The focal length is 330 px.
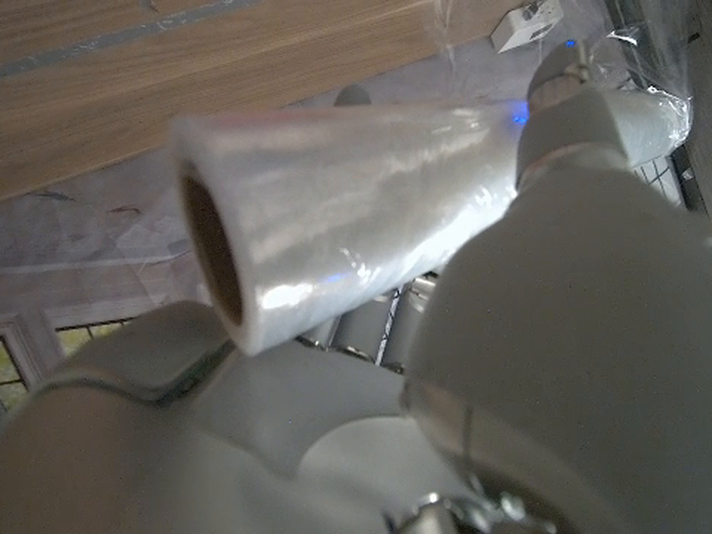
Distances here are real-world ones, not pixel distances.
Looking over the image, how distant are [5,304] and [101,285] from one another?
0.510ft

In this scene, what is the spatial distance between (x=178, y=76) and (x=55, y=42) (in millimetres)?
144

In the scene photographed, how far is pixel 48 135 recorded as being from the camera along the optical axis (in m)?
0.52

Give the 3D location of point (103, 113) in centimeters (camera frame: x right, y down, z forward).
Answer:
(-38.1, -21.4, 52.3)

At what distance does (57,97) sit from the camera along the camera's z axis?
0.46 metres

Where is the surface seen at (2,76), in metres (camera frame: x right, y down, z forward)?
(-0.407, -0.202, 0.406)

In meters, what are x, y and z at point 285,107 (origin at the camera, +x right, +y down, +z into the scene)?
(-0.147, -0.311, 0.716)

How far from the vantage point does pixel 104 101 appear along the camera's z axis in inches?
19.79

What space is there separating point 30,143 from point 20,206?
0.17m

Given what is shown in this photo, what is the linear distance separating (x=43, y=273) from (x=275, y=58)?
0.54 meters

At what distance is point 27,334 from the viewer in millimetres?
612

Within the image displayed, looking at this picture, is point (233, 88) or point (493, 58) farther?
point (493, 58)

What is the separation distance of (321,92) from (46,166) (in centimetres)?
50.1

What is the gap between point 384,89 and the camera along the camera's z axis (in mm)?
747

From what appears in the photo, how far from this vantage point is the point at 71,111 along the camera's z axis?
495mm

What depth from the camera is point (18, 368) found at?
61.1 cm

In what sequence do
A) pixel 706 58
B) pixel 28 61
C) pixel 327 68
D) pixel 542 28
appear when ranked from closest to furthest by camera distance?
pixel 28 61, pixel 327 68, pixel 542 28, pixel 706 58

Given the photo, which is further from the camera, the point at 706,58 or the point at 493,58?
the point at 706,58

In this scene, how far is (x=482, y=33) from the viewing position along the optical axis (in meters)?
0.78

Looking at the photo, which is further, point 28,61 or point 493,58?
point 493,58

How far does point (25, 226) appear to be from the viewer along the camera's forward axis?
61.6 centimetres

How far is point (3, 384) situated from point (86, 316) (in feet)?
0.58

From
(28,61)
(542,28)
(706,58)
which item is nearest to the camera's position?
(28,61)
